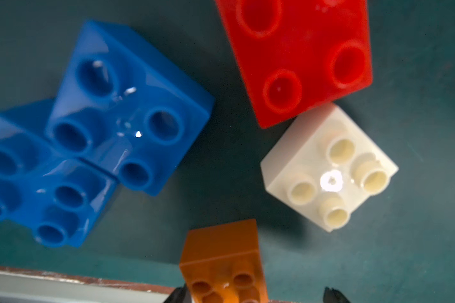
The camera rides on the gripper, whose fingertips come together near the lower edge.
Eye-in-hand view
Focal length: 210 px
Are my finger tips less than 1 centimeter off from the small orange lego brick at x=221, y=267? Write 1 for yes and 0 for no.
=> 0
